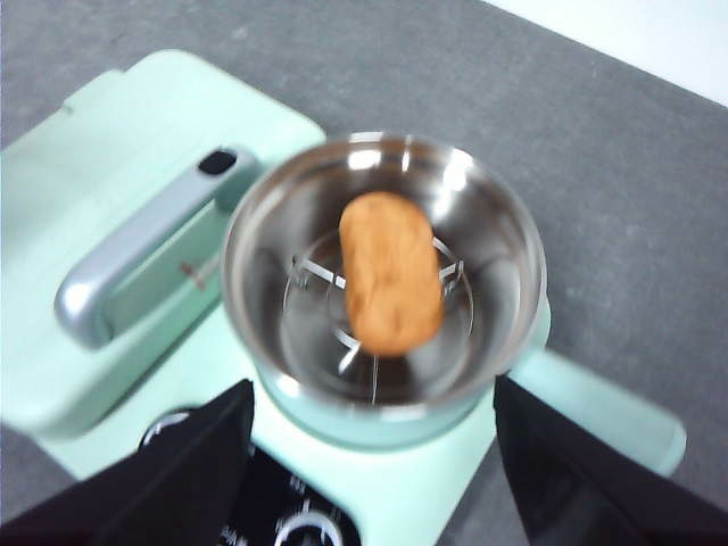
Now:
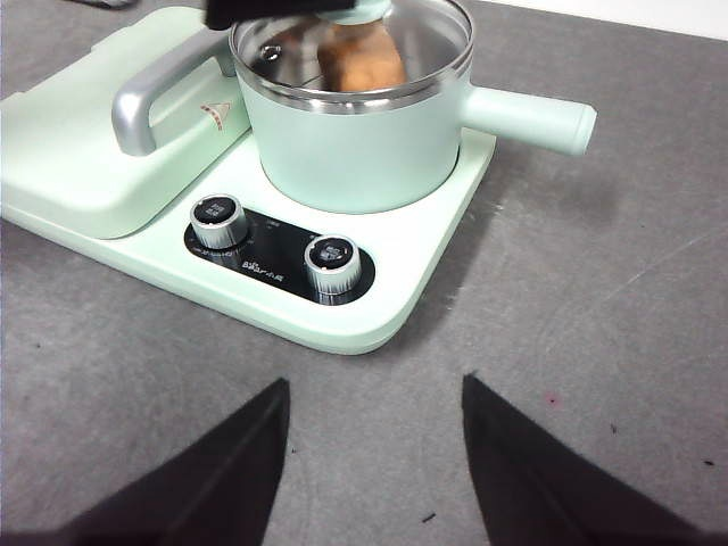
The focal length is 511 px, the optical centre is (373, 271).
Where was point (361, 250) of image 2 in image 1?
[344, 520]
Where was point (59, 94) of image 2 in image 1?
[9, 200]
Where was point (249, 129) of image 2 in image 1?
hidden
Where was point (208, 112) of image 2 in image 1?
[189, 275]
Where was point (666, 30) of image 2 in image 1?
out of view
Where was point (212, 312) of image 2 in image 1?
hidden
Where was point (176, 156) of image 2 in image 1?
[139, 345]
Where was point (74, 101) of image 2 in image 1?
[25, 219]
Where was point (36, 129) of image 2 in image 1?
out of view
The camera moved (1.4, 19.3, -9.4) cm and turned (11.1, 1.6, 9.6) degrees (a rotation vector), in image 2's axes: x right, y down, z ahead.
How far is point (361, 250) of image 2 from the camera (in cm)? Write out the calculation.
In image 1: (344, 520)
Lens distortion: small
Corrected for the turn = (344, 520) rotated by (-11.1, -1.6, -9.6) degrees = (381, 660)
Shift in y = 660 - 250 = 410 px
Pixels from centre = 660 - 271 = 389 px
Depth = (focal length · move down - pixels from centre · move ahead) / shift = (511 · 19.3 - 389 · (-9.4)) / 410 = (9862.3 - (-3656.6)) / 410 = 13518.9 / 410 = 33.0 cm
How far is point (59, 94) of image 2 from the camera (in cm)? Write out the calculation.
In image 1: (9, 200)
Lens distortion: small
Corrected for the turn = (9, 200) rotated by (-11.1, -1.6, -9.6) degrees = (-13, 363)
Shift in y = 363 - 94 = 269 px
Pixels from centre = 363 - 271 = 92 px
Depth = (focal length · move down - pixels from centre · move ahead) / shift = (511 · 19.3 - 92 · (-9.4)) / 269 = (9862.3 - (-864.8)) / 269 = 10727.1 / 269 = 39.9 cm
